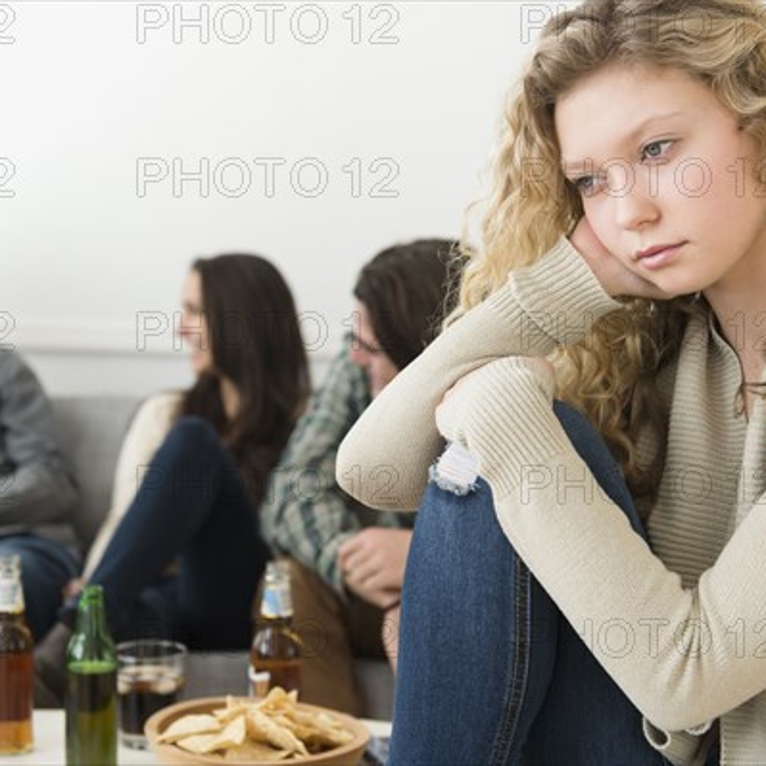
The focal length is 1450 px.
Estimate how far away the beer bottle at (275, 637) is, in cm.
171.2
